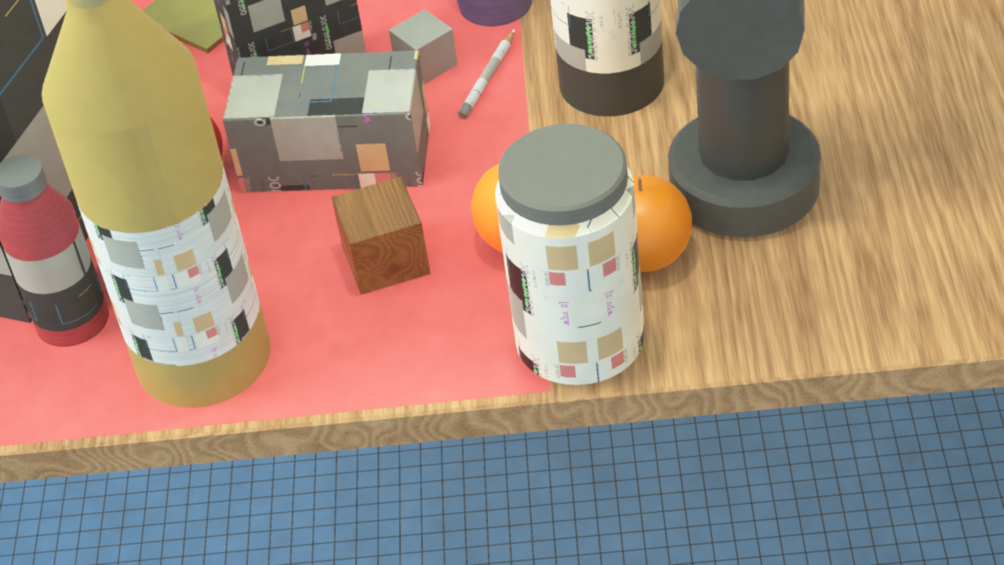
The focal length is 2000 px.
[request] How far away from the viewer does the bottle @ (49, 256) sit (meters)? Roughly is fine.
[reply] 1.3 meters
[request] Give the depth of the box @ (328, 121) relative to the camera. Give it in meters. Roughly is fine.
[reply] 1.3 meters
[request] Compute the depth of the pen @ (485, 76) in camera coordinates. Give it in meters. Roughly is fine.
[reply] 1.5 meters
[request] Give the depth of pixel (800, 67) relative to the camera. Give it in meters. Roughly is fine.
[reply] 1.4 meters
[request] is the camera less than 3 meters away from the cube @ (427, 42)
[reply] yes
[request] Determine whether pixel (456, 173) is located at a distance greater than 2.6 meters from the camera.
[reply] no
